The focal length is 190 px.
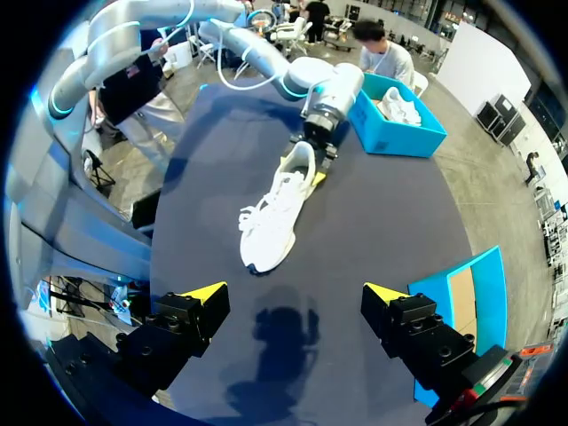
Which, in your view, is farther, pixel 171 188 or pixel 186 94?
pixel 186 94

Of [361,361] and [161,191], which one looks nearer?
[361,361]

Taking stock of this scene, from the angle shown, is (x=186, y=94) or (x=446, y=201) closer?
(x=446, y=201)

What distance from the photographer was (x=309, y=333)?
0.339m

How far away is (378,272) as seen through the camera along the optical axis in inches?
15.68

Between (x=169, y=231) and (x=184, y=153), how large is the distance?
0.273 meters

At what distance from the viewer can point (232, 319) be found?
0.340 meters

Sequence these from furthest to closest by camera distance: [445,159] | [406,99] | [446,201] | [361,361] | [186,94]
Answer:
[186,94], [445,159], [406,99], [446,201], [361,361]

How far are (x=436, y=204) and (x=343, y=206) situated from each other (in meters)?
0.339

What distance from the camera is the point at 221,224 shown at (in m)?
0.424

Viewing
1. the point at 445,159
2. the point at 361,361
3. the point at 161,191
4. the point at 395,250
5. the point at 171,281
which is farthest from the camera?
the point at 445,159

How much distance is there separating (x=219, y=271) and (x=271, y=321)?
157 mm

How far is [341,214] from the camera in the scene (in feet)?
1.484

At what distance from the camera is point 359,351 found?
32.2 centimetres

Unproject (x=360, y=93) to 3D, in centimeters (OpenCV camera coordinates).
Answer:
(21.1, -40.9, 48.8)

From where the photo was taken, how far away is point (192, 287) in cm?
35.8

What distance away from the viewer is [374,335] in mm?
337

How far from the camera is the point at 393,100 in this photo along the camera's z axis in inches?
21.78

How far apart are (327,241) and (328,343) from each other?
0.233 m

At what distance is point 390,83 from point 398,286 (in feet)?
2.661

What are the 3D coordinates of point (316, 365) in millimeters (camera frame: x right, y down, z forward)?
(43, 315, 308)

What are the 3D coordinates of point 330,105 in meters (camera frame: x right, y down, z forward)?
(0.084, -0.279, 0.395)

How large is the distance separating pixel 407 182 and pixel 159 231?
2.440 feet
